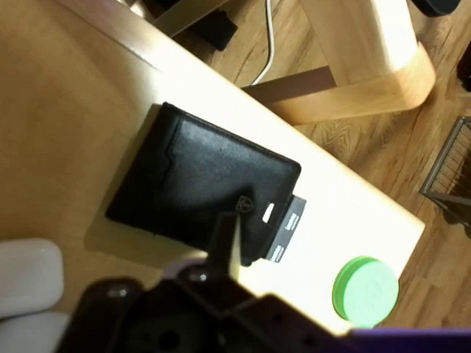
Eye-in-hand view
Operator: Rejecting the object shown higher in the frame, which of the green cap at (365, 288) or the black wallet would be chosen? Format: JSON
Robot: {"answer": "the green cap"}
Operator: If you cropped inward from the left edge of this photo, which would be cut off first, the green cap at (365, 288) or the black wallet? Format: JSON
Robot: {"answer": "the black wallet"}
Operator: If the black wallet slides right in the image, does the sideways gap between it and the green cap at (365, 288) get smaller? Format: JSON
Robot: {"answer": "yes"}
